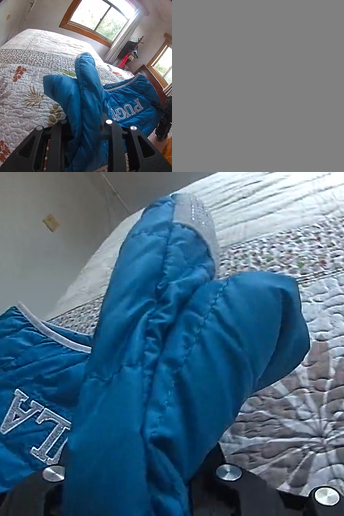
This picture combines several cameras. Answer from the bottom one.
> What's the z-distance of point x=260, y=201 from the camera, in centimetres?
The depth is 70 centimetres.
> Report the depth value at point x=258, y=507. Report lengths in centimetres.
7 centimetres or so.
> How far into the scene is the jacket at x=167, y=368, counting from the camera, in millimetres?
It's about 90 millimetres away.
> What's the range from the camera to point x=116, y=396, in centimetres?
Roughly 9 centimetres.
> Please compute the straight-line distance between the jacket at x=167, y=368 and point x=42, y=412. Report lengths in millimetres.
233 millimetres
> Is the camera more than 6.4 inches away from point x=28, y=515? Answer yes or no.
No.
